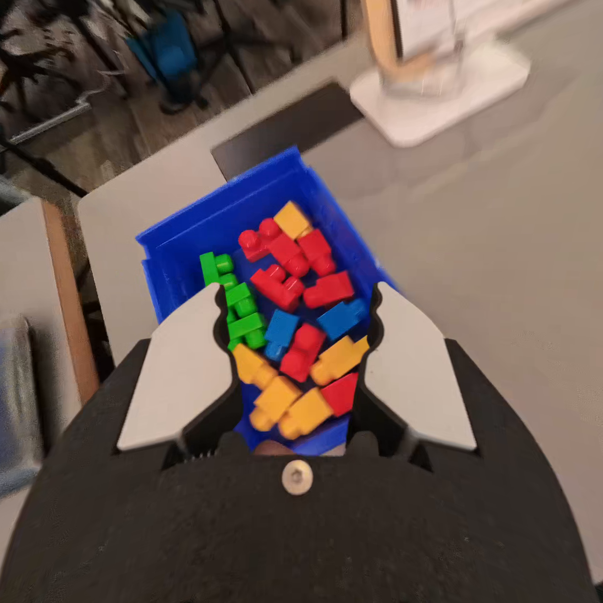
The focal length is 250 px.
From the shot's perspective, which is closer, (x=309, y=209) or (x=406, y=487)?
(x=406, y=487)

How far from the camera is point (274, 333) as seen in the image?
0.30 m

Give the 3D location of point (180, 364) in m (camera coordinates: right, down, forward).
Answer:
(-0.037, 0.020, 0.078)

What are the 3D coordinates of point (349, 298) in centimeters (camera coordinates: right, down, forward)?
(5.7, -0.4, 30.2)

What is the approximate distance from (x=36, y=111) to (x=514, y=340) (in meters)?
3.10

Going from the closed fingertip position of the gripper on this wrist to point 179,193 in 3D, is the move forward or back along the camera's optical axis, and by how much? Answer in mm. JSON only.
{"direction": "forward", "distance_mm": 294}

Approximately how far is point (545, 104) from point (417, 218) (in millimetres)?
249

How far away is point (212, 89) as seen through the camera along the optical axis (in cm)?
157.7

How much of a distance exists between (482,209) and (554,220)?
7.8 cm

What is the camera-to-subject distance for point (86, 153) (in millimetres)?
1643

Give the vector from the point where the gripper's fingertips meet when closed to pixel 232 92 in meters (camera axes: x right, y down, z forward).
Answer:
(-0.418, -1.256, 1.388)

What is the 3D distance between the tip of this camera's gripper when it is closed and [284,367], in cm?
16.3

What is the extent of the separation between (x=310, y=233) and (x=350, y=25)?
1997mm

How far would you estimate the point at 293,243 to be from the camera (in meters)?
0.33

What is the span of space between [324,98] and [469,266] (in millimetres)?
372

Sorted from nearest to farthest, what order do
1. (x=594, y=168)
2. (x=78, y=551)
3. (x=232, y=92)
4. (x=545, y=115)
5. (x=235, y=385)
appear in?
1. (x=78, y=551)
2. (x=235, y=385)
3. (x=594, y=168)
4. (x=545, y=115)
5. (x=232, y=92)

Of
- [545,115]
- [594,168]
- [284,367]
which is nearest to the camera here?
[284,367]

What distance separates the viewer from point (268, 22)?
1693 millimetres

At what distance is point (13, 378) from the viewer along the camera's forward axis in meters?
0.32

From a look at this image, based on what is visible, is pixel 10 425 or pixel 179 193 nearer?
pixel 10 425

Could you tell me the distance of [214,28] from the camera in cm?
173.9

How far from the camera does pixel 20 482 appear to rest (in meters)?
0.30

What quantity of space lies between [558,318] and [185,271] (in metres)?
0.45

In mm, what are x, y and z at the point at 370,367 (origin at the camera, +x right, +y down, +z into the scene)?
(21, 20, 77)

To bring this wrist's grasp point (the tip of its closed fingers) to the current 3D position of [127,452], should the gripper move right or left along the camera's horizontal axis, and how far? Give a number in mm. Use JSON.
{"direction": "left", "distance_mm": 38}

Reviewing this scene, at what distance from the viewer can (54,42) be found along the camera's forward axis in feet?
6.38

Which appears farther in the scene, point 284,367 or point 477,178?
point 477,178
